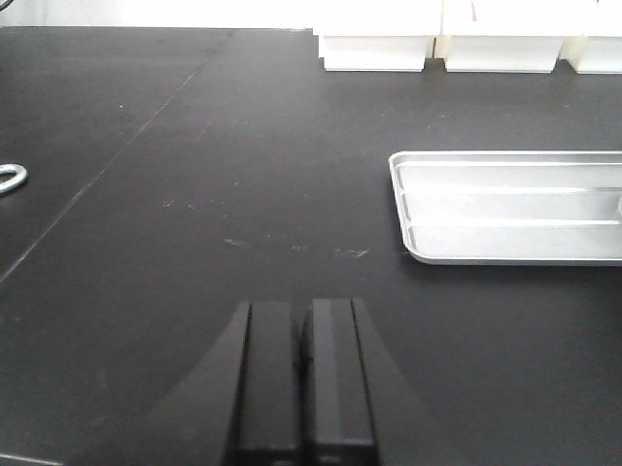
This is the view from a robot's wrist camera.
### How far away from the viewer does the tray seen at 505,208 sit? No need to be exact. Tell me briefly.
Along the camera's viewing axis, the tray seen at 505,208 is 37 cm out.

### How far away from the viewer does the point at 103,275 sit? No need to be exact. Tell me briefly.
Along the camera's viewing axis, the point at 103,275 is 33 cm out.

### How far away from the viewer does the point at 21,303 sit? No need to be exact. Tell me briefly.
Along the camera's viewing axis, the point at 21,303 is 31 cm out.

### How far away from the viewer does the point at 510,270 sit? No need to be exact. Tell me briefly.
Along the camera's viewing axis, the point at 510,270 is 32 cm out.

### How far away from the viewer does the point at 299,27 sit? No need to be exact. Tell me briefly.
Along the camera's viewing axis, the point at 299,27 is 87 cm out.

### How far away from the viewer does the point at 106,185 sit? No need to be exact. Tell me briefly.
Along the camera's viewing axis, the point at 106,185 is 43 cm out.

